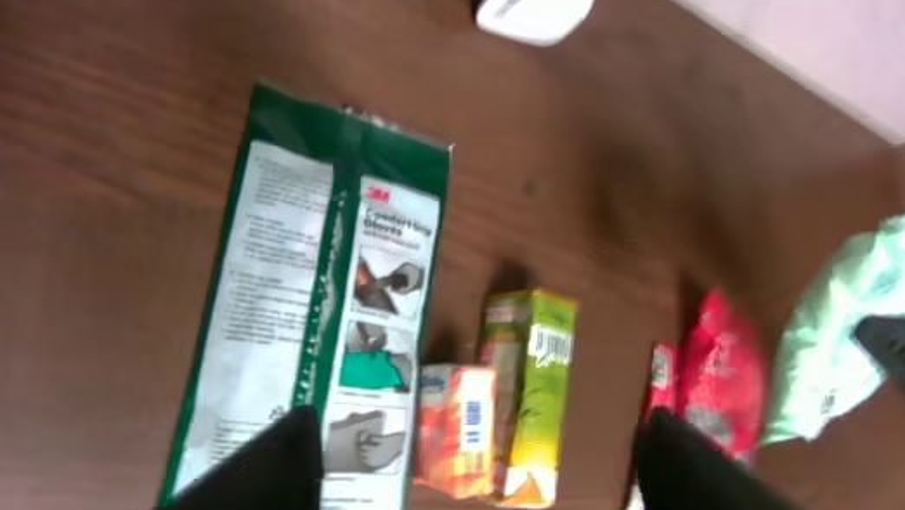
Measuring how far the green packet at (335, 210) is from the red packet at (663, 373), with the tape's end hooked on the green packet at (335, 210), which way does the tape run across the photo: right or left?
right

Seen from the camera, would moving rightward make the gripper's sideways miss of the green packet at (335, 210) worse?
yes

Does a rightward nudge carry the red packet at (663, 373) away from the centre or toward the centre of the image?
away from the centre

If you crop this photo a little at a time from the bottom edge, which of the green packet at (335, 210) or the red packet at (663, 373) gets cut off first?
the red packet

